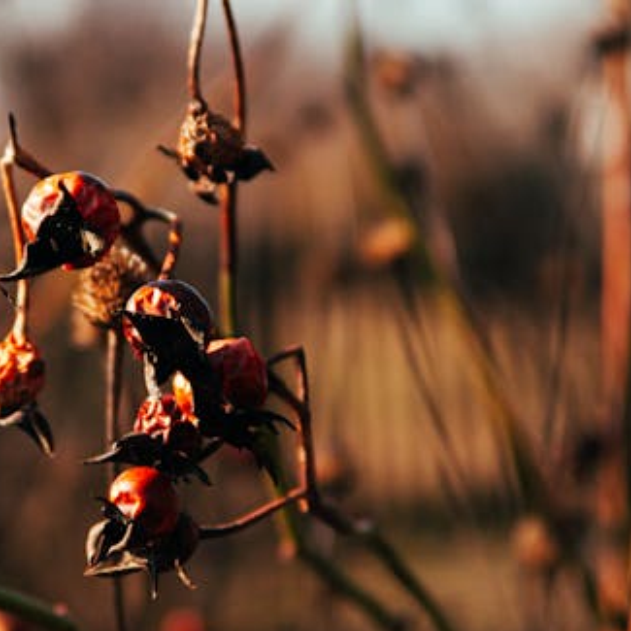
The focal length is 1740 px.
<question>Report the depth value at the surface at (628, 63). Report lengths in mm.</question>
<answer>360mm</answer>
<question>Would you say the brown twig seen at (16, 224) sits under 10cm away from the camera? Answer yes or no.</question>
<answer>no</answer>
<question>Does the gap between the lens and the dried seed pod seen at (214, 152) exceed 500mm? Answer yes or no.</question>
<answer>no</answer>
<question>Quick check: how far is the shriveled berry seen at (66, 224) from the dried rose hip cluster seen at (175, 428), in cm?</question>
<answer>3.0cm</answer>
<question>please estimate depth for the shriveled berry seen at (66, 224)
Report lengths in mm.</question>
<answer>228mm</answer>
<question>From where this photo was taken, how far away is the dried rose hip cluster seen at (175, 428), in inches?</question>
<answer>8.8in</answer>
